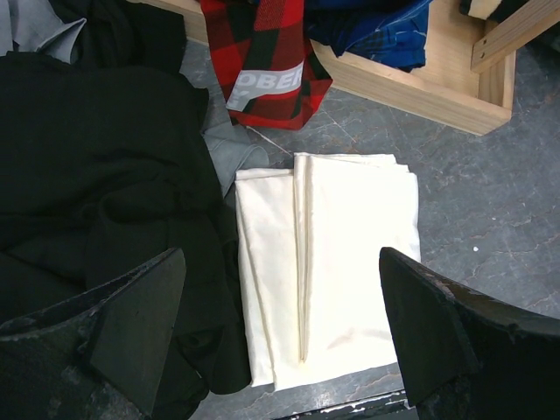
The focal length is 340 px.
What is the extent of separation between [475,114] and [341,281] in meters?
0.282

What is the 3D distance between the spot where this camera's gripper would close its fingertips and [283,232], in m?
0.231

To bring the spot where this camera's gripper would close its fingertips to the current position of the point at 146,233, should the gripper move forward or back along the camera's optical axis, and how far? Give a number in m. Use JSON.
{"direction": "forward", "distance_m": 0.119}

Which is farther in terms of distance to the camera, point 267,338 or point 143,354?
point 267,338

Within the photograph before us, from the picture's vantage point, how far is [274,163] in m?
0.412

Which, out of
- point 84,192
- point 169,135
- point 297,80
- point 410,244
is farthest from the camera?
point 410,244

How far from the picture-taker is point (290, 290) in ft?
1.215

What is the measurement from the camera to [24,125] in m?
0.279

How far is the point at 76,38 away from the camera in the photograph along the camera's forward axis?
340 mm

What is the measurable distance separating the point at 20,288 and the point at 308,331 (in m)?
0.257

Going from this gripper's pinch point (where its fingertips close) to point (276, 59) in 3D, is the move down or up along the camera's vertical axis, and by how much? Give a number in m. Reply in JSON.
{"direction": "up", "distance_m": 0.116}

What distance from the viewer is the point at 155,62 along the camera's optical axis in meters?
0.387

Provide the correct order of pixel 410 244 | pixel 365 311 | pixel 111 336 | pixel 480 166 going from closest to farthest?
pixel 111 336 → pixel 365 311 → pixel 410 244 → pixel 480 166

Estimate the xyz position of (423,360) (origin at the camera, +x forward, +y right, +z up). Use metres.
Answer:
(0.102, 0.041, -0.045)

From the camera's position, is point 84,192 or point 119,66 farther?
point 119,66

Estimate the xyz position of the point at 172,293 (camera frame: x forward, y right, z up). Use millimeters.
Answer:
(132, -43, -33)

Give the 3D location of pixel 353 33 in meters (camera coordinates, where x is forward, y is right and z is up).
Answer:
(0.264, 0.054, 0.137)

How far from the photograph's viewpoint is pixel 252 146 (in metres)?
0.376

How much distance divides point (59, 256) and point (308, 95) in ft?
0.934

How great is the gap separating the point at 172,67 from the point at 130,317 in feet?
1.225

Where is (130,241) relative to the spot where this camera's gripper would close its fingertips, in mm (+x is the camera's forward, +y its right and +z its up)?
(114, -117, -6)

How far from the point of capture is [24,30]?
1.125 ft

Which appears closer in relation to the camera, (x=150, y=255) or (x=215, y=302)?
(x=150, y=255)

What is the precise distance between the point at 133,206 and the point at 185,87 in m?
0.137

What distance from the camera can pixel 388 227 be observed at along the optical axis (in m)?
0.411
